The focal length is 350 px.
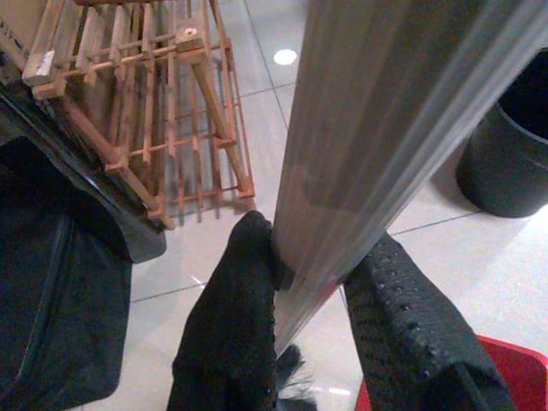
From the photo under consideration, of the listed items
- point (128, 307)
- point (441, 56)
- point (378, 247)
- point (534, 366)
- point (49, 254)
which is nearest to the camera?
point (441, 56)

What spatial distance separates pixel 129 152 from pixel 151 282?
0.307m

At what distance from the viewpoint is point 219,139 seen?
2.051 feet

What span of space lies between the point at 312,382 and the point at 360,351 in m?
0.654

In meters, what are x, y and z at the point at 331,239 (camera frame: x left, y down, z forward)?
(-0.011, 0.006, 0.064)

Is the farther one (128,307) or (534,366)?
(128,307)

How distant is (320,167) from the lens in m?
0.066

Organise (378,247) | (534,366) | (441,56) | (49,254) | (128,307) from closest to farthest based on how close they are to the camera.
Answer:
(441,56) < (378,247) < (534,366) < (49,254) < (128,307)

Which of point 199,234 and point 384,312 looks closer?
point 384,312

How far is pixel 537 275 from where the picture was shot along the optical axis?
27.59 inches

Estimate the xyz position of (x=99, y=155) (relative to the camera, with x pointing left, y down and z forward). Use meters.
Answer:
(0.308, -0.091, 0.608)

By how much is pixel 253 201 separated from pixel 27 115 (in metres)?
0.472

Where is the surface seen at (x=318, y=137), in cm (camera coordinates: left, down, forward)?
(-0.8, -1.3, 6.3)

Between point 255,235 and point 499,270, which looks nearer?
point 255,235

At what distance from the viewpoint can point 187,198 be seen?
0.861 metres

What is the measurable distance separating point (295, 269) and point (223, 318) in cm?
2.3

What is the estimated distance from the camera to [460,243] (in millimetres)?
754

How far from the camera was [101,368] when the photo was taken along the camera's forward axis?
2.156ft

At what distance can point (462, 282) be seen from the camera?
714 millimetres

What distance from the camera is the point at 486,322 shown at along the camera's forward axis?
66.9 cm

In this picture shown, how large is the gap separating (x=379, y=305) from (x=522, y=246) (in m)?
0.852

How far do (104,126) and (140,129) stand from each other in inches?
2.70

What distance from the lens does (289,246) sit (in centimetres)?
7.3
